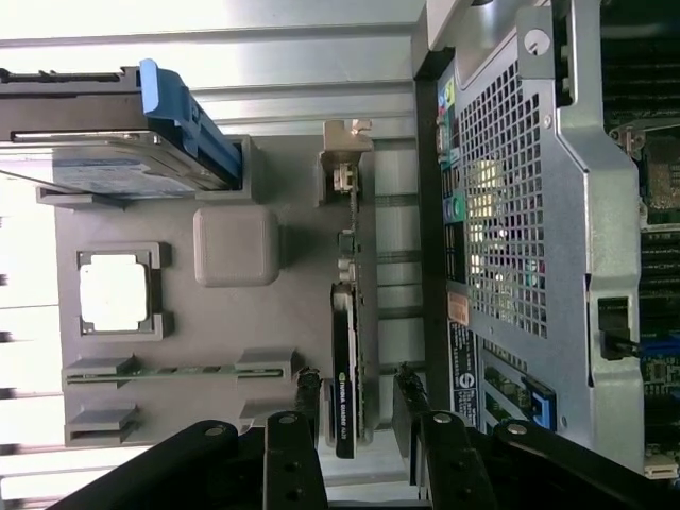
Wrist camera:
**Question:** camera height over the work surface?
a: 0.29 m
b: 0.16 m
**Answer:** a: 0.29 m

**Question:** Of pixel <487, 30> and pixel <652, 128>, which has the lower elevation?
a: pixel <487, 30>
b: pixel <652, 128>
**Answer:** b: pixel <652, 128>

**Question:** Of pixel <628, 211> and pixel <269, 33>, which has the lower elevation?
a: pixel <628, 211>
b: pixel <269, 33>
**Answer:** b: pixel <269, 33>

